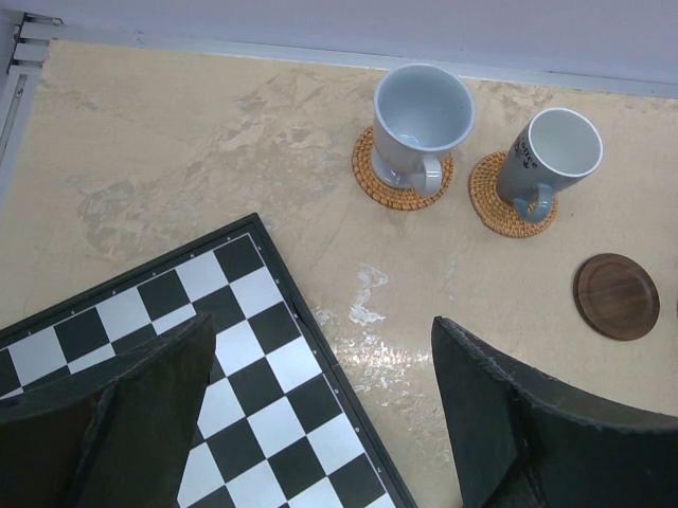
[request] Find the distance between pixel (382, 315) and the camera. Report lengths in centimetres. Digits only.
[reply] 39.1
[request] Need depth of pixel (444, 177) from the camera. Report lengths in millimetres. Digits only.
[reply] 439
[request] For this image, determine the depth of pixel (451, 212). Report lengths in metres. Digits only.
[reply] 0.430
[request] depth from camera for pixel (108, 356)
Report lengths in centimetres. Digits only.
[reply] 33.6
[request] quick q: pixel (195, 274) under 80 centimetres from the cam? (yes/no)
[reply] yes
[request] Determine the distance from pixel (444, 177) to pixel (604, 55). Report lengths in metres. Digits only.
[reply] 0.268
